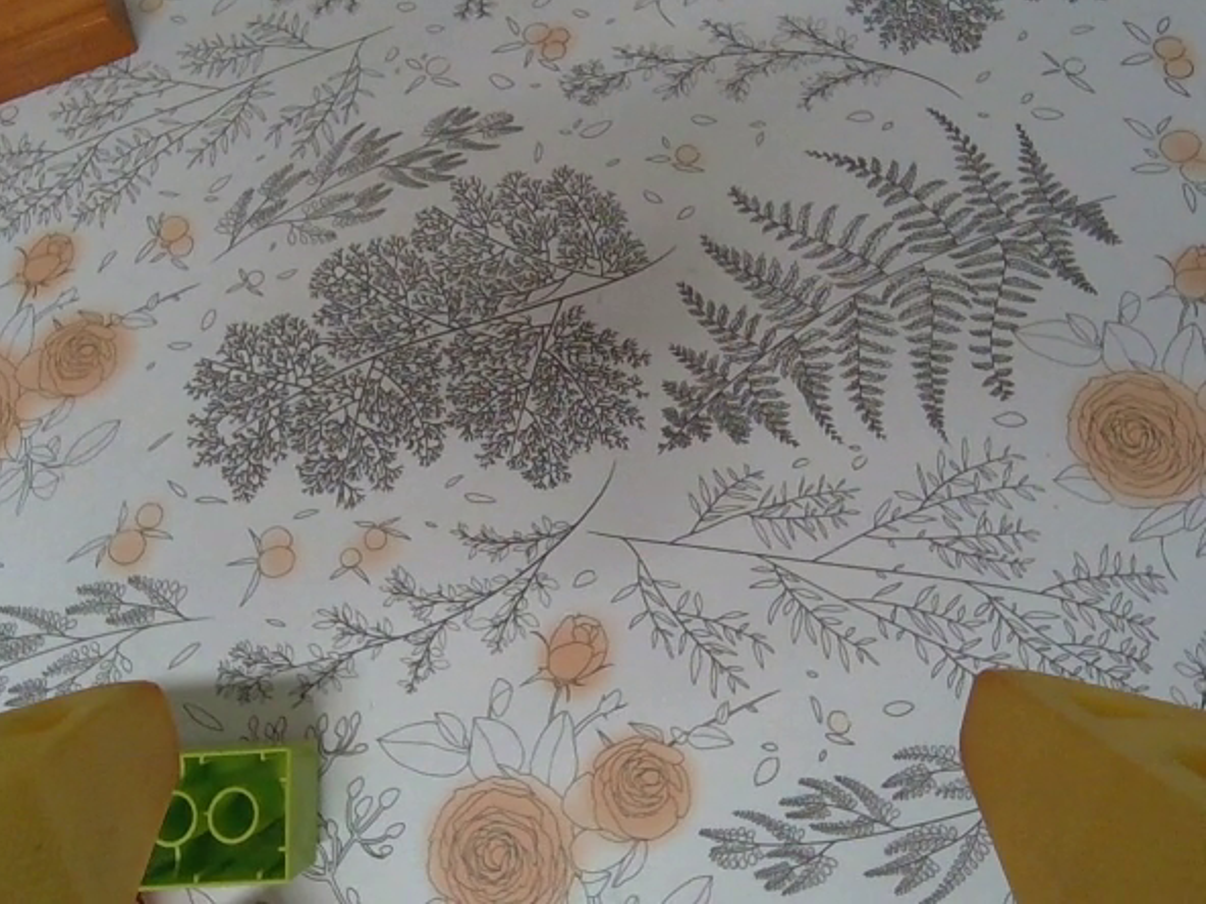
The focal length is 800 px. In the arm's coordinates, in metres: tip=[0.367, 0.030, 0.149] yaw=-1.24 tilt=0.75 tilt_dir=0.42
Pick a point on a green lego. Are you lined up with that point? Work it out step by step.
Green lego: pixel (218, 819)
Spot straight below the gripper: (608, 689)
Gap right in the picture ≈ -0.100 m
Gap up in the picture ≈ -0.029 m
Picture right, in the arm's axes = (cos(yaw), sin(yaw)) = (cos(-1.24), sin(-1.24)) = (0.325, -0.946)
Picture up, in the arm's axes = (-sin(yaw), cos(yaw)) = (0.946, 0.325)
Move = gap right · picture right + gap up · picture up = -0.100 · (0.325, -0.946) + (-0.029) · (0.946, 0.325) = (-0.060, 0.085) m
New position = tip + move = (0.367, 0.030) + (-0.060, 0.085) = (0.307, 0.115) m
Length of the move = √((-0.060)² + 0.085²) = 0.104 m
Lined up (within 0.02 m)? 0.104 ≥ 0.02, so no
